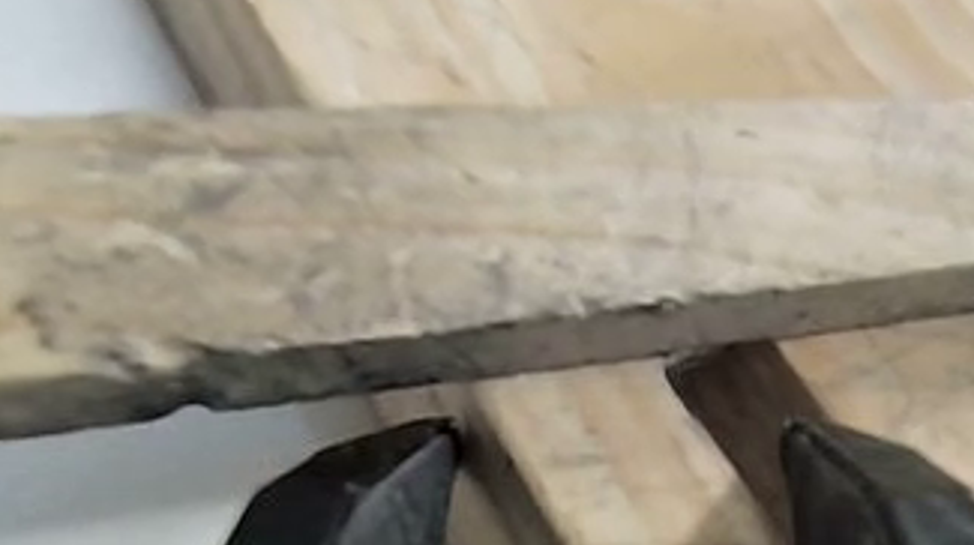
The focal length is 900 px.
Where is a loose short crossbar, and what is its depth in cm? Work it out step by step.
Position in the image: (478, 250)
Edges: (521, 110), (530, 374)
Apparent size = sqrt((530 - 521)^2 + (374 - 110)^2) = 264 px
Physical size ≈ 2.9 cm
Distance from the camera = focal length * physical size / apparent size = 900 * 2.9 / 264 = 9.9 cm
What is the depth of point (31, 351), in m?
0.07
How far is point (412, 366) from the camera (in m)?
0.09
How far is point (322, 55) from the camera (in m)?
0.11
